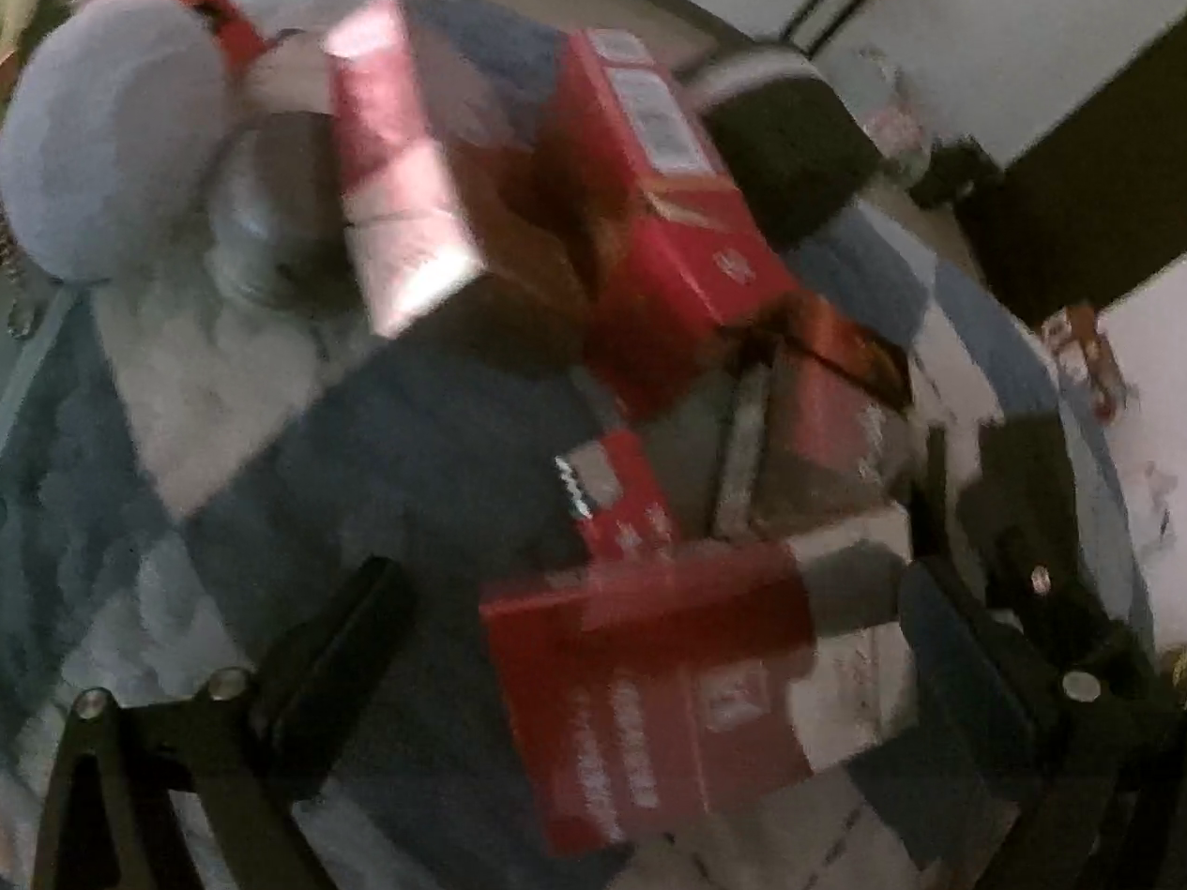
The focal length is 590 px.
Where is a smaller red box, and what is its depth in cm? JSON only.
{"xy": [619, 505], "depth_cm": 14.9}
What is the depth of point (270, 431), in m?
0.117
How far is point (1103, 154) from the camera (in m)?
1.607
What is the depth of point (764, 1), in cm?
170.1
